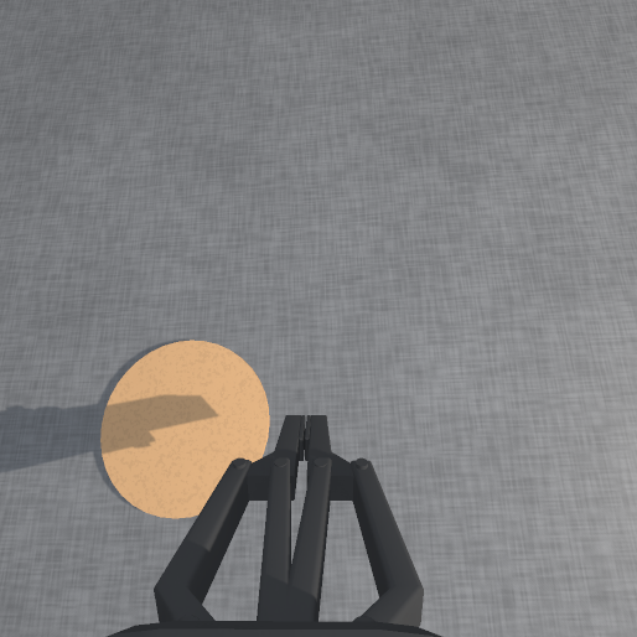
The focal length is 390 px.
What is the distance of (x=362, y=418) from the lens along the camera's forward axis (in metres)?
0.219

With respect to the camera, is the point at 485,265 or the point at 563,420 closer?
the point at 563,420

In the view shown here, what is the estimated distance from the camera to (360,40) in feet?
0.959

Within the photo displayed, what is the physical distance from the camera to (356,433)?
217 mm

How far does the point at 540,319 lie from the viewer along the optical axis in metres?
0.225

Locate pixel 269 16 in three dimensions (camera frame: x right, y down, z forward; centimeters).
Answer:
(-3.8, -23.8, 30.7)

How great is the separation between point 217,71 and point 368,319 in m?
0.224

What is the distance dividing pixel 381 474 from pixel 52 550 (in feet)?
0.591

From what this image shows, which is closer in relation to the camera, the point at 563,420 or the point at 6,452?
the point at 563,420

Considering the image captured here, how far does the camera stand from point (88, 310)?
0.252 m

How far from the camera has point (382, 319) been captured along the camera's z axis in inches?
9.18

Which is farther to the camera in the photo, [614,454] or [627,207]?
[627,207]

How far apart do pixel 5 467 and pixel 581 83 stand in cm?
43.8

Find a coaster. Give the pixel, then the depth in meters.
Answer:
[182, 426], 0.223 meters

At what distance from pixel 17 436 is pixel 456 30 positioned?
0.400 meters

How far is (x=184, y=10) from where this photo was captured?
0.316 meters

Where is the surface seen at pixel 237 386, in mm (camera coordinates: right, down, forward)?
(-46, 39, 226)

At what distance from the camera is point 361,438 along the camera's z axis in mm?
216
